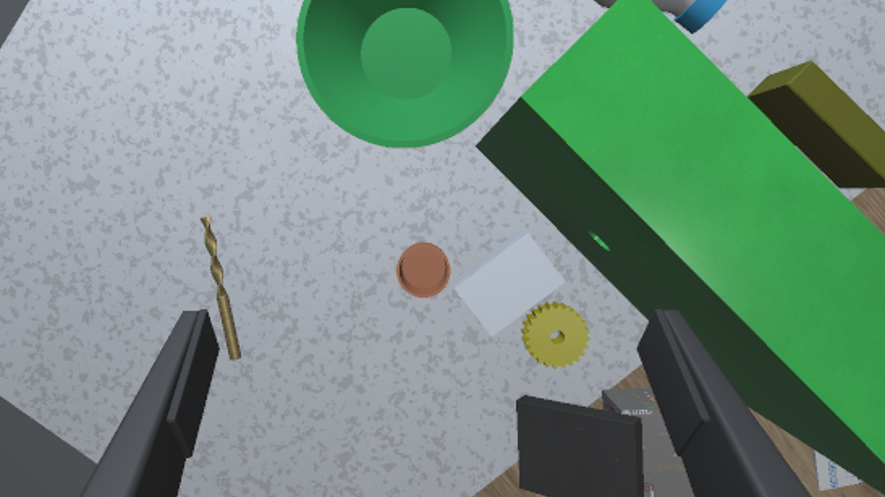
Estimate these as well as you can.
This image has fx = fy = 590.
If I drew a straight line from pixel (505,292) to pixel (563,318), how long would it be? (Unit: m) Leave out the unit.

0.047

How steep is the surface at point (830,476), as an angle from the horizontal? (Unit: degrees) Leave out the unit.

8

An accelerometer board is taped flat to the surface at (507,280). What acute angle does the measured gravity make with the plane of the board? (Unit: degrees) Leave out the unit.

90

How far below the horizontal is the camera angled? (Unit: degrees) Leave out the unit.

85

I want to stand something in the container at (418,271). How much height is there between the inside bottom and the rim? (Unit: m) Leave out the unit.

0.025

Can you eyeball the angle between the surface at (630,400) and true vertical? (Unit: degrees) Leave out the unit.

0

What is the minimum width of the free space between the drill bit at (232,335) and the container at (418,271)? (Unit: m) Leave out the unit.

0.116

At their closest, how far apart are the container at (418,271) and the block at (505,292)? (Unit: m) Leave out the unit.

0.005

